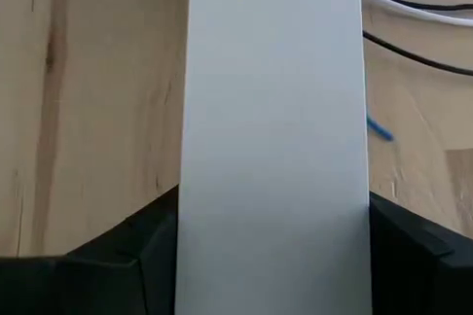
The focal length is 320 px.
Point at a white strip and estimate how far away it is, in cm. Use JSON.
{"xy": [272, 256], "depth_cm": 7.7}
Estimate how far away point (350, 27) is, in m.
0.09
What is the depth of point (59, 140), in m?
0.14
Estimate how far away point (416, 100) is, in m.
0.13
